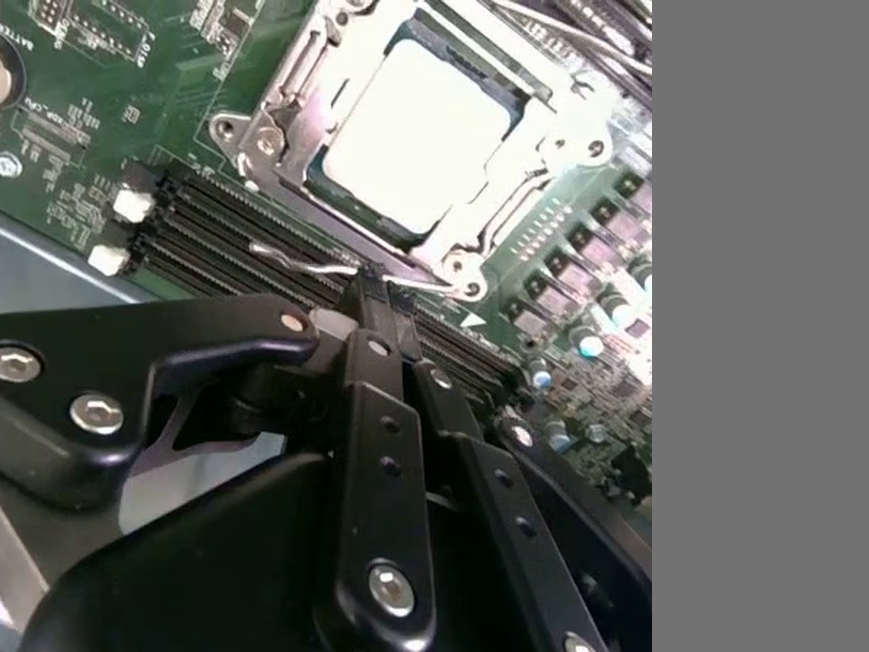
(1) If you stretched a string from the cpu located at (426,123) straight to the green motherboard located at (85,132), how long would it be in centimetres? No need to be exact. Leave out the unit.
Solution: 10
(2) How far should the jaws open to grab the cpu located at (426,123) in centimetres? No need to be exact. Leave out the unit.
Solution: 4
